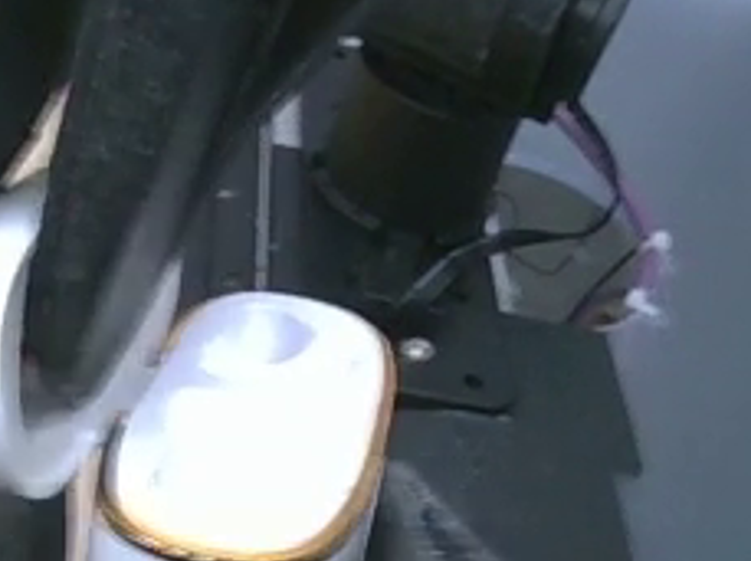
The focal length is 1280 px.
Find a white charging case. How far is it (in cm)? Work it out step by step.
Location: (241, 477)
Opposite edges: (92, 508), (363, 560)
Apparent span = √((363 - 92)² + (560 - 508)²) = 276 px
True span ≈ 2.3 cm
Depth = focal length × true span / apparent span = 1280 × 2.3 / 276 = 10.7 cm
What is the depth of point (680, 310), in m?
0.48
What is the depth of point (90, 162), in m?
0.10
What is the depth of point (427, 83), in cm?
41.5
